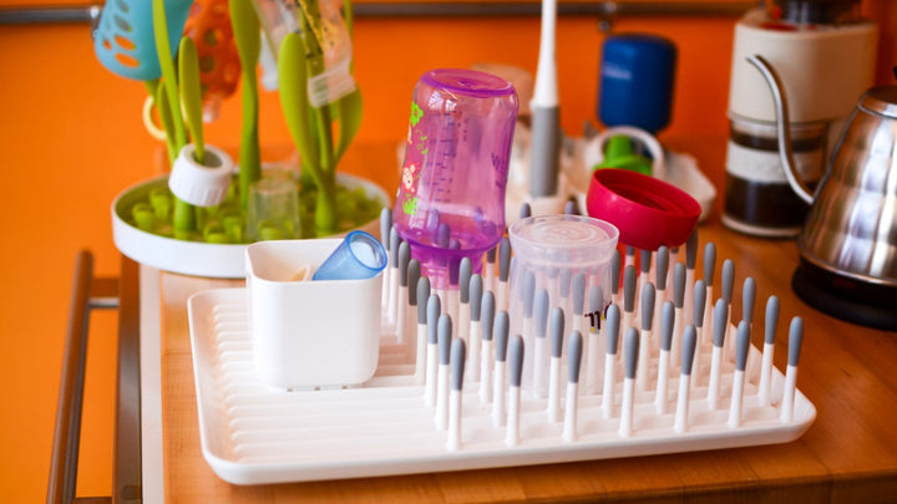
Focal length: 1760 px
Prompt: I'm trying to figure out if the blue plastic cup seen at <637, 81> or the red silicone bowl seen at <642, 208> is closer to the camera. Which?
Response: The red silicone bowl

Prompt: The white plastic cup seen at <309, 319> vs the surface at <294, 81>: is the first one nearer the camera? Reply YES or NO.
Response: YES

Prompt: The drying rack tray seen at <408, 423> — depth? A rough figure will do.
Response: ~99 centimetres

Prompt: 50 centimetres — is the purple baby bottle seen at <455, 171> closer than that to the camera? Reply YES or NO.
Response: NO

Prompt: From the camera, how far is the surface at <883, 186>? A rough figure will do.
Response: ~111 centimetres

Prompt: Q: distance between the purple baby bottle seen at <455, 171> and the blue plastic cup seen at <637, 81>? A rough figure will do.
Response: ~43 centimetres

